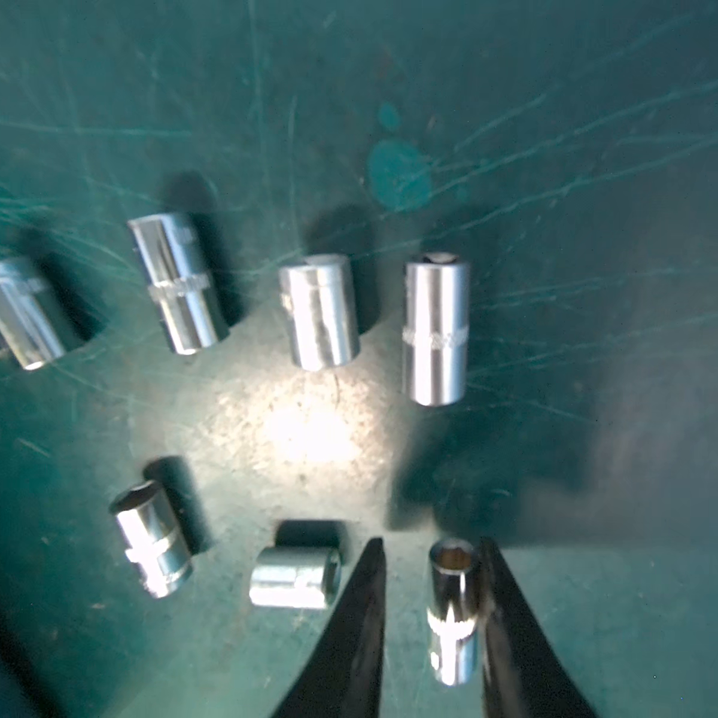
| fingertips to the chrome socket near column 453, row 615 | 0.4 inches |
